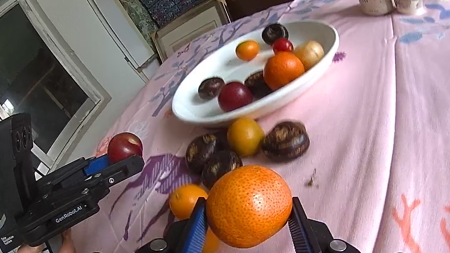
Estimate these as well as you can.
1. Teleop here, how wide is the orange at pixel (248, 206) so I can set the jaws?
1.7 inches
2. Which lies at the greater depth: the white plate or the orange at pixel (248, 206)?
The white plate
3. How distant is the white plate at pixel (222, 63) from the dark chestnut at pixel (210, 86)?
4.3 inches
